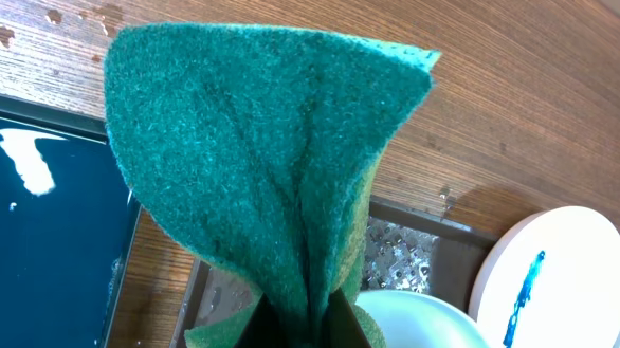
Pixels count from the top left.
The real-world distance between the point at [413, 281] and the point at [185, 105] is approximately 25.6 centimetres.
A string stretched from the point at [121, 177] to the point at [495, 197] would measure 31.7 centimetres.
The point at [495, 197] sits 32.7 centimetres from the camera.
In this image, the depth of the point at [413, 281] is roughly 28.7 centimetres.
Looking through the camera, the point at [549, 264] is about 32.6 centimetres away.
